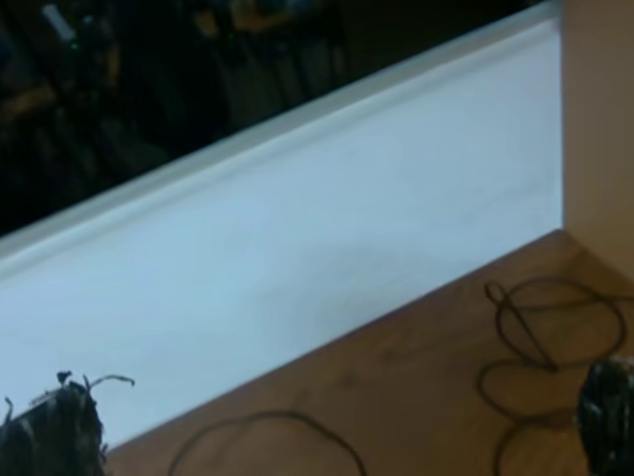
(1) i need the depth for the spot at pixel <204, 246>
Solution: 625 mm
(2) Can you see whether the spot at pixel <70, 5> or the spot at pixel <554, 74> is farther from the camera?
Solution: the spot at pixel <554, 74>
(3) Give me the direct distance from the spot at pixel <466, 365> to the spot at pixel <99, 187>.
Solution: 566 mm
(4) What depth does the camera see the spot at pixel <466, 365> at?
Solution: 704 mm
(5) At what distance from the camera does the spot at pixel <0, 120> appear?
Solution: 548 mm
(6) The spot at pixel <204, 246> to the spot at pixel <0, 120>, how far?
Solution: 270 mm
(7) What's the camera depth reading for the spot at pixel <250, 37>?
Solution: 582 mm
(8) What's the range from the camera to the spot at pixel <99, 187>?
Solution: 613 mm
